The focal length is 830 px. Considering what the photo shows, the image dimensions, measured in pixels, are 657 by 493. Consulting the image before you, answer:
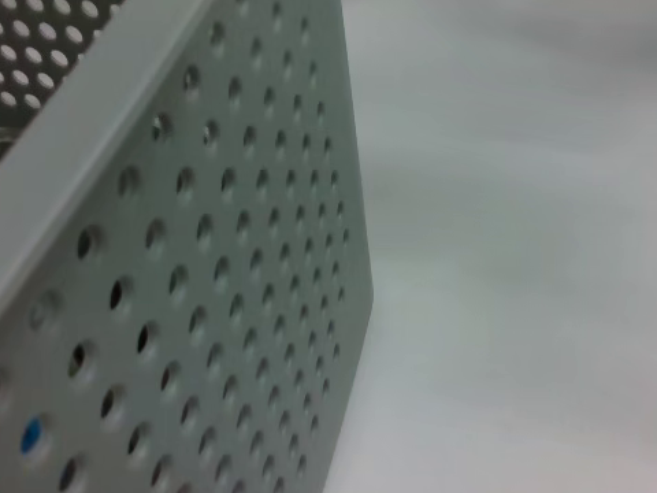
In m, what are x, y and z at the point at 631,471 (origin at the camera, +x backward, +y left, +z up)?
(-0.216, -0.077, -0.058)

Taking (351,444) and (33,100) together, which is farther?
(33,100)

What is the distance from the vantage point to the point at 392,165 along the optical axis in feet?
0.980

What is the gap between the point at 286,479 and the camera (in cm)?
17.9

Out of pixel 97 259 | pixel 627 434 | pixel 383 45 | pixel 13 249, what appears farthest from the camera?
pixel 383 45

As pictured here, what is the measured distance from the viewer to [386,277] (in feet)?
0.875

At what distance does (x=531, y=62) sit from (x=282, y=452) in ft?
0.679

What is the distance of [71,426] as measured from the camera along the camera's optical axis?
0.101 m

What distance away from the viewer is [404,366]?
0.245 metres

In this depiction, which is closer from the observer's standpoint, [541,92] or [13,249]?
[13,249]

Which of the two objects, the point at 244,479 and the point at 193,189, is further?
the point at 244,479

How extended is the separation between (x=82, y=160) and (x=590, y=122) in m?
0.246

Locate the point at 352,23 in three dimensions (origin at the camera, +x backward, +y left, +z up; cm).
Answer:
(-35.6, -1.0, 9.5)

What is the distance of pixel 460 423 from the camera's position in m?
0.231

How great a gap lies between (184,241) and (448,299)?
0.489 ft

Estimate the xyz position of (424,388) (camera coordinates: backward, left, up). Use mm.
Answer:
(-239, -28, -41)

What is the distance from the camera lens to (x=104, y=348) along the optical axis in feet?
0.345

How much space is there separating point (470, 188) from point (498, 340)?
0.062 metres

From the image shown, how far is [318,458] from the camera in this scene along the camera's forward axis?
203 millimetres

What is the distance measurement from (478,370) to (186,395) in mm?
130

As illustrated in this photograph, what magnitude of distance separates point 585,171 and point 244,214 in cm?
17.4

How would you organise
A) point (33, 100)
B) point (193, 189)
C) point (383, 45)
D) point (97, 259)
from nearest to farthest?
point (97, 259) → point (193, 189) → point (33, 100) → point (383, 45)

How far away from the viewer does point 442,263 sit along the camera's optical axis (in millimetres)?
267
